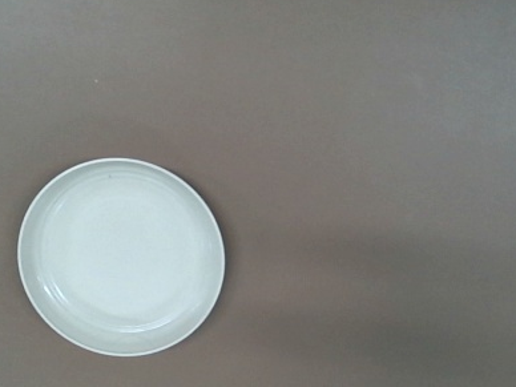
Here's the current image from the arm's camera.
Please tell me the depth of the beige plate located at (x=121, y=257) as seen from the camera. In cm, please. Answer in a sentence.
From the lens, the beige plate located at (x=121, y=257) is about 51.5cm away.
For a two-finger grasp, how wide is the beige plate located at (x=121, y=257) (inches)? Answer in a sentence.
The estimated width of the beige plate located at (x=121, y=257) is 7.9in.
